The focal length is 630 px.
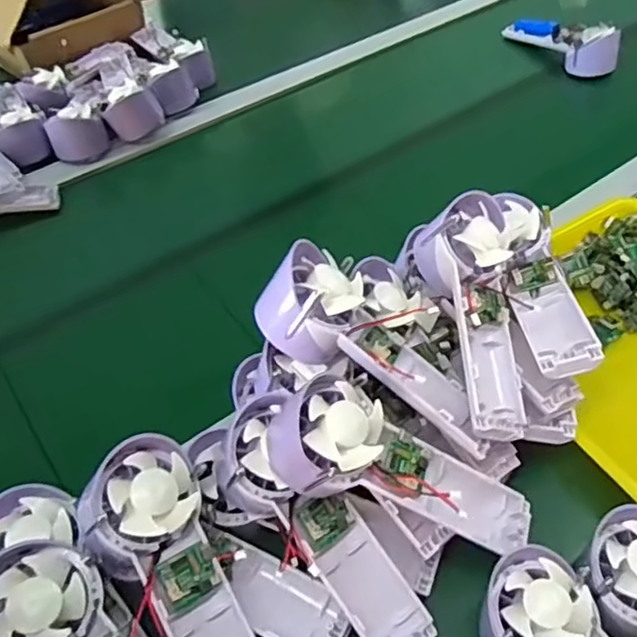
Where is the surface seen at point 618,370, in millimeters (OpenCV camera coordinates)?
(247, 42, 501)

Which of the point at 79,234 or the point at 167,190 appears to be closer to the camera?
the point at 79,234

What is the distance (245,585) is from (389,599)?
0.087 metres

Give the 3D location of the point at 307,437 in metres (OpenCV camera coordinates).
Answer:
(-0.005, 0.065, 0.344)

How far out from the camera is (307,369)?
1.303 ft

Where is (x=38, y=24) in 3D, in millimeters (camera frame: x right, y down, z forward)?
(-390, -412, 903)

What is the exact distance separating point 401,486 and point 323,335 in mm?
101

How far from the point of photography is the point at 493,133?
889 millimetres

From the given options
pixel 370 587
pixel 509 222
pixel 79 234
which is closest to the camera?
pixel 370 587

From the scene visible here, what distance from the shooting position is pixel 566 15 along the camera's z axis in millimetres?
1623

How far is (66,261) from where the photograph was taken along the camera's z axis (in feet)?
2.472

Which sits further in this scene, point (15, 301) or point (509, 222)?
point (15, 301)

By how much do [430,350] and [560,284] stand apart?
0.105m

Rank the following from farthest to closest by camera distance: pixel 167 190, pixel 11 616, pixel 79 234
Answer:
1. pixel 167 190
2. pixel 79 234
3. pixel 11 616

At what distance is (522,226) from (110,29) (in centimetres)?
68.2

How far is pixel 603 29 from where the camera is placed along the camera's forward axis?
76.4 centimetres

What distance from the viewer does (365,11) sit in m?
1.063

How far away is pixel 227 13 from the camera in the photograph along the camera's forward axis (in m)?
1.090

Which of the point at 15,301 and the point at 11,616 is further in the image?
the point at 15,301

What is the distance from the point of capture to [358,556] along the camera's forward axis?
1.247 feet

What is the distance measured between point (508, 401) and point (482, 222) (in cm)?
13.0

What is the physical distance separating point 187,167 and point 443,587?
0.674m

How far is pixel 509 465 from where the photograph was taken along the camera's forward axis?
1.372 ft
